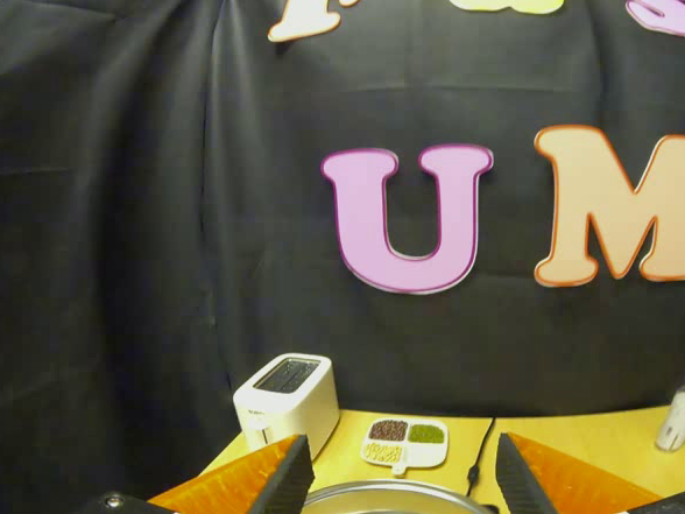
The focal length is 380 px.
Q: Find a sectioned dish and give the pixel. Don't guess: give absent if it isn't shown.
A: (404,441)
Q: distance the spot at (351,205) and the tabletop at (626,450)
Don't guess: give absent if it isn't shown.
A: About 72.5 cm
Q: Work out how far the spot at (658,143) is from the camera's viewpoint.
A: About 43.8 cm
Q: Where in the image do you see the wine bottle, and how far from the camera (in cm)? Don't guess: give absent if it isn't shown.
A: absent
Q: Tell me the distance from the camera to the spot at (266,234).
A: About 74.2 cm
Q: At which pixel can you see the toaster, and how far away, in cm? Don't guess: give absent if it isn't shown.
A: (285,403), 52.4 cm
